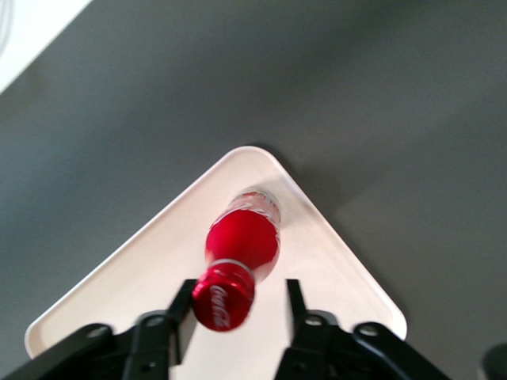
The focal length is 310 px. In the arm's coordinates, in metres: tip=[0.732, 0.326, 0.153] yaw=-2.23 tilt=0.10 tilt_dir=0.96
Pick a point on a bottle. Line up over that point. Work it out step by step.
Bottle: at (243, 238)
Spot straight below the gripper: (237, 295)
Error right in the picture: about 0.000 m
Error up in the picture: about 0.023 m
Picture right, in the arm's axes = (cos(yaw), sin(yaw)) = (cos(-2.23), sin(-2.23)) = (-0.612, -0.790)
Picture up, in the arm's axes = (-sin(yaw), cos(yaw)) = (0.790, -0.612)
Move = error right * picture right + error up * picture up = 0.000 * (-0.612, -0.790) + 0.023 * (0.790, -0.612) = (0.018, -0.014) m
New position = tip + move = (0.732, 0.326) + (0.018, -0.014) = (0.750, 0.312) m
Distance to move = sqrt(0.018^2 + (-0.014)^2) = 0.023 m
Lined up before the move (within 0.02 m)? 0.023 >= 0.02, so no
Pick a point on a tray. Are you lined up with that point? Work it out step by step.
Tray: at (333, 262)
Spot straight below the gripper: (237, 295)
Error right in the picture: about 0.070 m
Error up in the picture: about -0.043 m, ignoring height (the point only appears above the landing spot because of the viewpoint)
Picture right, in the arm's axes = (cos(yaw), sin(yaw)) = (cos(-2.23), sin(-2.23)) = (-0.612, -0.790)
Picture up, in the arm's axes = (-sin(yaw), cos(yaw)) = (0.790, -0.612)
Move = error right * picture right + error up * picture up = 0.070 * (-0.612, -0.790) + (-0.043) * (0.790, -0.612) = (-0.077, -0.029) m
New position = tip + move = (0.732, 0.326) + (-0.077, -0.029) = (0.655, 0.297) m
Distance to move = sqrt((-0.077)^2 + (-0.029)^2) = 0.082 m
Lined up (within 0.02 m)? 0.082 >= 0.02, so no
